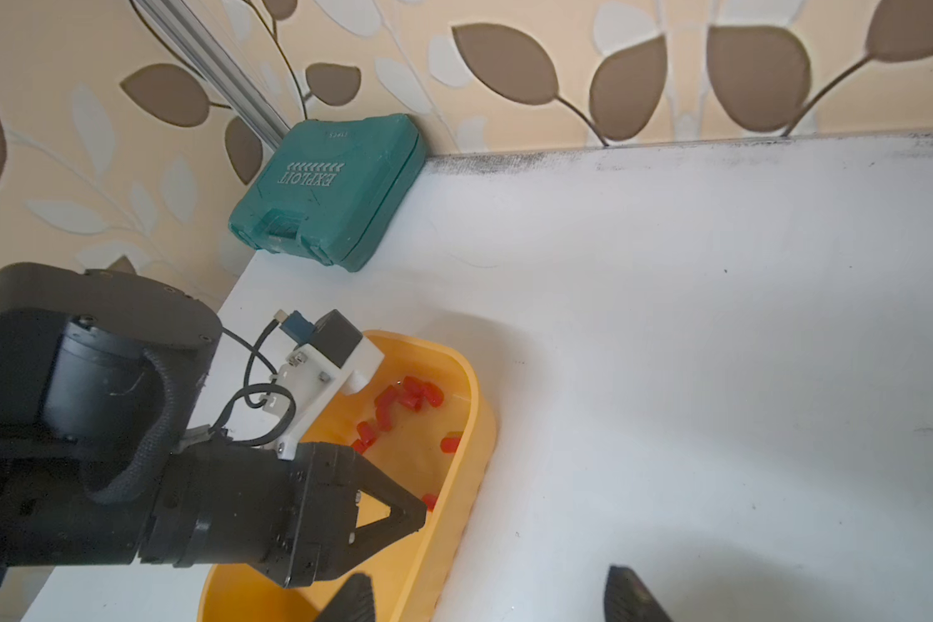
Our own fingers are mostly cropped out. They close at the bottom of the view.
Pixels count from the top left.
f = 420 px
Input: How much further along its pointing direction must the tool tip go to reach the level of the glossy yellow plastic tray located at (254,617)?
(A) 138 millimeters
(B) 97 millimeters
Output: A
Input: Looking down from my wrist, is the glossy yellow plastic tray located at (254,617) off to my left?
(A) Yes
(B) No
Output: A
Input: According to the camera on the gripper, do we move up or down to point at the glossy yellow plastic tray located at (254,617)?
(A) up
(B) down
Output: B
